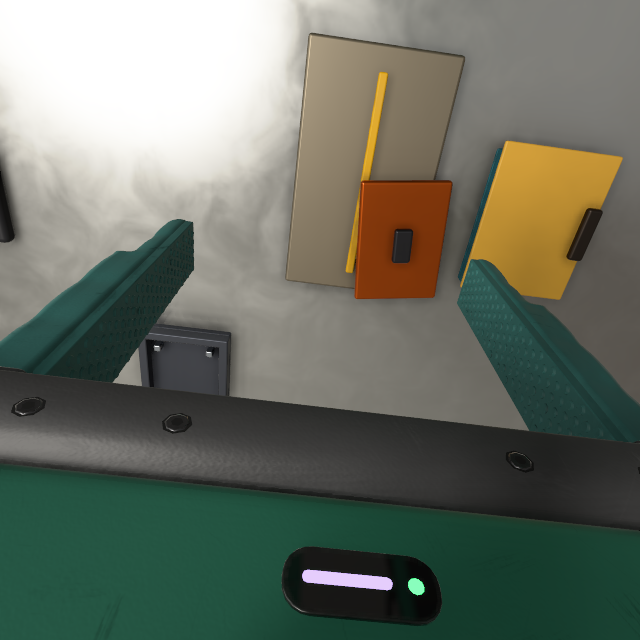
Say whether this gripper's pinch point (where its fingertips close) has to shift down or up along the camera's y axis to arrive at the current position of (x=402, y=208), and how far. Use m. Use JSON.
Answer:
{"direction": "up", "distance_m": 0.077}

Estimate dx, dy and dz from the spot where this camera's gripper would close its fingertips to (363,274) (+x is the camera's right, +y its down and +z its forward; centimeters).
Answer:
(3.9, -1.9, 22.9)

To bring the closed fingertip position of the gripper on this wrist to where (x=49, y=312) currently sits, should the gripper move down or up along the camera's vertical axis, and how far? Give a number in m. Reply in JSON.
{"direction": "down", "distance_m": 0.025}

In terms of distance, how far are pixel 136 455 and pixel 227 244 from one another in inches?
15.71

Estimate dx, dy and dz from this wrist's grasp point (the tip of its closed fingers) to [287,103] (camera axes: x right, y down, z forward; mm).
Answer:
(-34, -164, 175)

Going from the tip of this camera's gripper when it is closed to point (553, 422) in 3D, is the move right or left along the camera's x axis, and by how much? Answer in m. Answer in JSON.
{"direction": "right", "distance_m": 0.062}

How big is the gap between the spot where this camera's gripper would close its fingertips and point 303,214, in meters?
0.226

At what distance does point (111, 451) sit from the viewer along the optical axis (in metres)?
0.065

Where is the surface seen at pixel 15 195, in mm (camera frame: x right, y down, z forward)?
(-299, -122, 426)

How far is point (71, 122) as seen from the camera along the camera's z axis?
39.2cm

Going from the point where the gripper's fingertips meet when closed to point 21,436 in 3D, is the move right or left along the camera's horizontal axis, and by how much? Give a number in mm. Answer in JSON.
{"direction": "left", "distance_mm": 50}

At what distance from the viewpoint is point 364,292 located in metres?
0.445

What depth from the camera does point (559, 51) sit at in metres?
0.358

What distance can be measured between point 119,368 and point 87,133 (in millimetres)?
355

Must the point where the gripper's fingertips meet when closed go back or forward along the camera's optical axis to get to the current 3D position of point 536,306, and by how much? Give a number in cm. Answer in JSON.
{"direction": "back", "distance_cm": 4.4}

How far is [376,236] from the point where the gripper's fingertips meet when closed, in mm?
222

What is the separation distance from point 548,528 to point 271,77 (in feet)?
1.303

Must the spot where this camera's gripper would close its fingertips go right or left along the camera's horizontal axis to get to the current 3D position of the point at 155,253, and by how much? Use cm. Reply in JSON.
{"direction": "left", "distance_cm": 6.6}

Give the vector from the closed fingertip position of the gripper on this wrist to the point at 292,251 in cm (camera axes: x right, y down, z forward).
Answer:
(-3.3, -4.2, 23.1)

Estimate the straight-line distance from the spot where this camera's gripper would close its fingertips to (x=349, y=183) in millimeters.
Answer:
223
